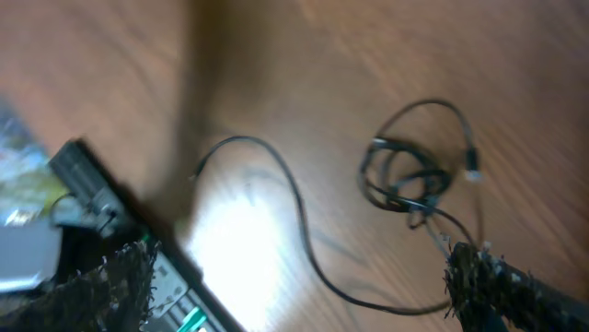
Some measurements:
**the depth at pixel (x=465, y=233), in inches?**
I'd estimate 15.0 in.

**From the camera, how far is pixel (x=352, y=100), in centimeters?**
Roughly 41.0 cm from the viewpoint.

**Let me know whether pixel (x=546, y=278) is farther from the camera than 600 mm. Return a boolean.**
False

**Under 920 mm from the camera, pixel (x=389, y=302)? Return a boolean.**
True

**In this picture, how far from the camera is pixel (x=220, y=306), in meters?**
It's about 0.439 m away.

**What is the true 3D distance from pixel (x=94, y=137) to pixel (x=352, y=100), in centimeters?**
Roughly 41.6 cm.

